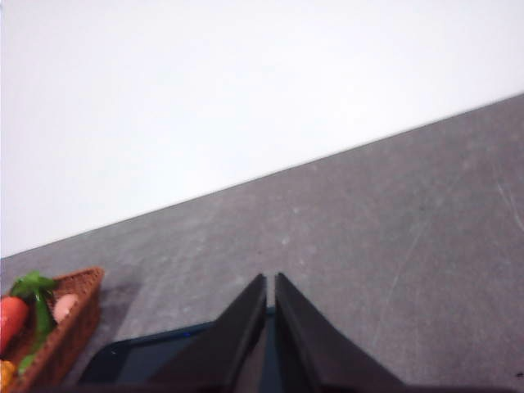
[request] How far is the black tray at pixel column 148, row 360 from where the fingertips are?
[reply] Estimated at 34.0 centimeters.
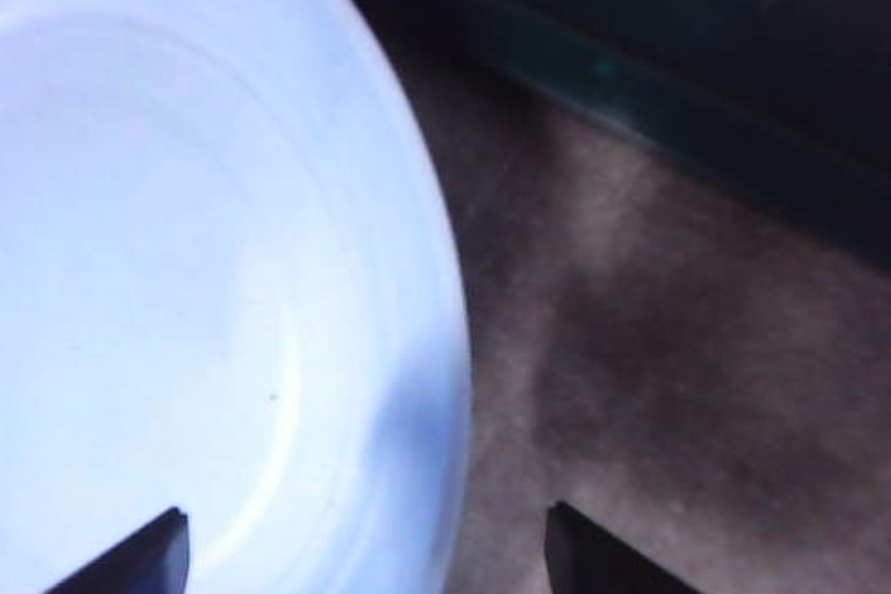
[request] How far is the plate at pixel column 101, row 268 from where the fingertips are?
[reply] Estimated at 8.6 centimeters.
